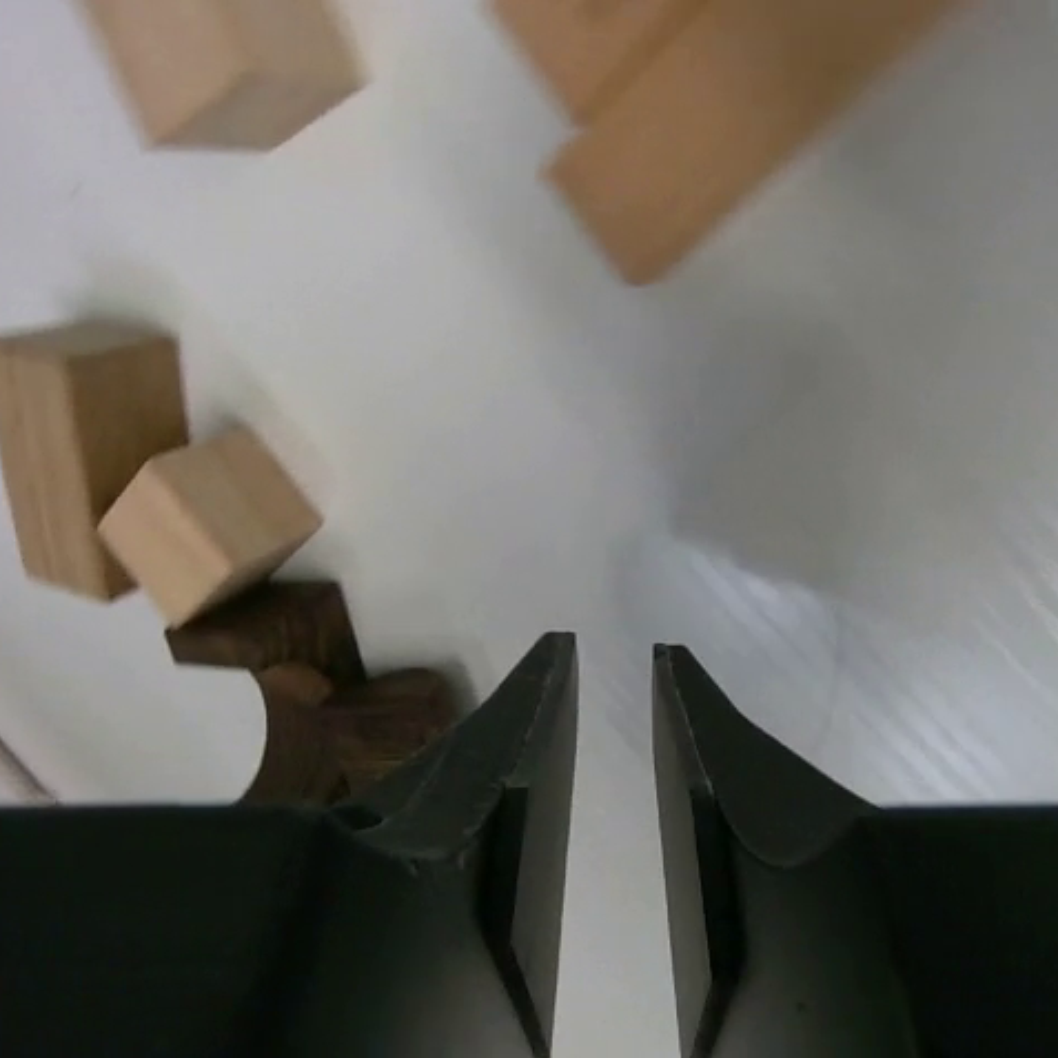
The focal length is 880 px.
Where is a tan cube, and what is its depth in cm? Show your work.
Location: (214, 515)
Endpoints: (134, 576), (277, 464)
Span in the image = sqrt((277 - 134)^2 + (576 - 464)^2) = 182 px
True span ≈ 4.0 cm
Distance = focal length * true span / span in the image = 880 * 4.0 / 182 = 19.3 cm
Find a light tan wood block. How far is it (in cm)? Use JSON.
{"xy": [755, 76], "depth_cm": 12.6}
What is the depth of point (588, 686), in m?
0.19
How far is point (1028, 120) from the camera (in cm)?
12.6
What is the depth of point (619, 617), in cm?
18.4
